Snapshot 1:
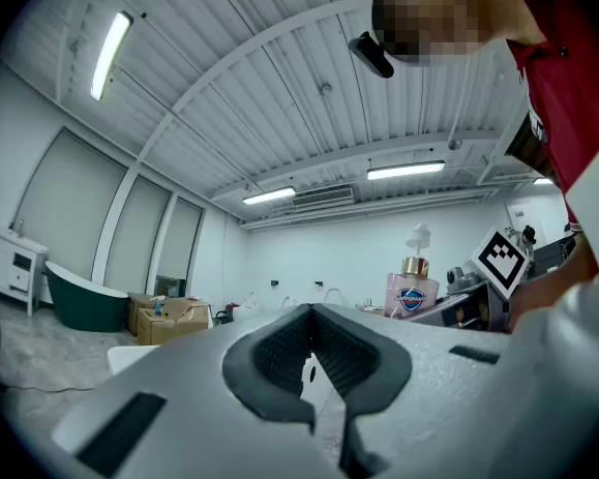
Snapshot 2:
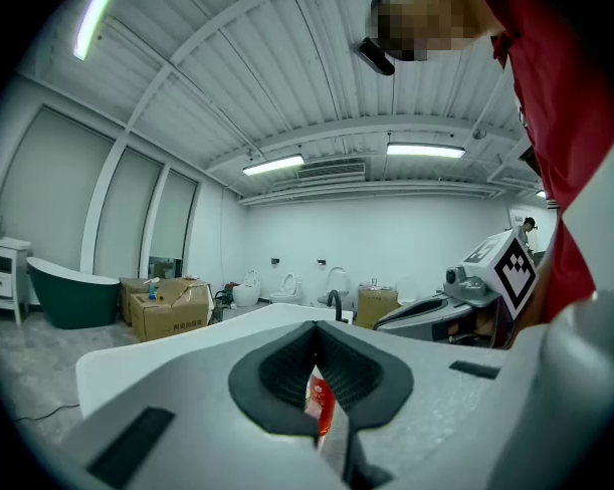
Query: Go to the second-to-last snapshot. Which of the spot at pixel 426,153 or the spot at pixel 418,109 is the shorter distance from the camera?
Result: It looks like the spot at pixel 418,109 is nearer.
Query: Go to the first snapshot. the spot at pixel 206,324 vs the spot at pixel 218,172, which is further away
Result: The spot at pixel 218,172 is deeper.
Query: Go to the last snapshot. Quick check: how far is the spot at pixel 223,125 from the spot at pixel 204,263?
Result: 2.74m or so.
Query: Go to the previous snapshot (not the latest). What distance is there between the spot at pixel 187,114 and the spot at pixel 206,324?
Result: About 2.89m.
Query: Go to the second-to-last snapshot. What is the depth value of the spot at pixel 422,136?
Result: Looks like 1.60m.
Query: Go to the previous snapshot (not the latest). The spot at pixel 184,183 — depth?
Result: That's 2.82m.
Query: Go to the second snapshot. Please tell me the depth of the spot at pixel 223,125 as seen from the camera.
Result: It's 1.87m away.
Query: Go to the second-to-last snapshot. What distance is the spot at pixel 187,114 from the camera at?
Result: The spot at pixel 187,114 sits about 1.52m away.
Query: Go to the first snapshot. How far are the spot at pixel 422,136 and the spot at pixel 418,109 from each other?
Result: It comes to 0.45m.
